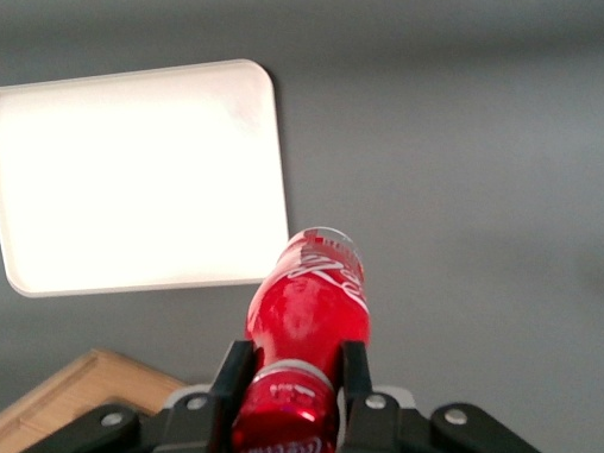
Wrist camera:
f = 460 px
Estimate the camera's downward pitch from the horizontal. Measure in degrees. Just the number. 79
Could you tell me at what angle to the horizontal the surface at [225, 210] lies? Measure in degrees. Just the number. 0
